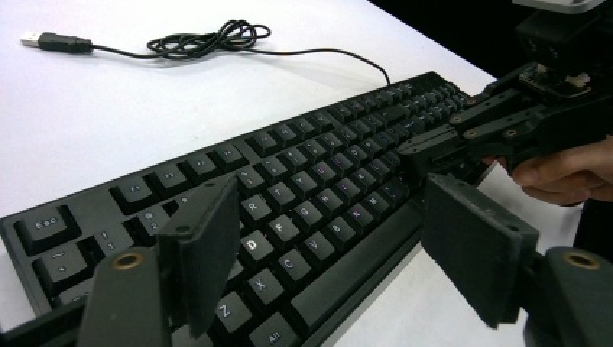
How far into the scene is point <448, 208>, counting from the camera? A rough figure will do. 9 centimeters
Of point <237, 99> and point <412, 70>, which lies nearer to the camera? Point <237, 99>
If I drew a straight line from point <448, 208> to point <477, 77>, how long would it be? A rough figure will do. 49 centimeters
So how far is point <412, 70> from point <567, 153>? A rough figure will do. 28 centimeters
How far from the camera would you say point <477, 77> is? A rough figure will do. 49 centimeters
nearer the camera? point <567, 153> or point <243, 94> Point <567, 153>
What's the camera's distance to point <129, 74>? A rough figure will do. 26 centimeters
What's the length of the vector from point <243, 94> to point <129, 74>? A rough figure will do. 9 centimeters
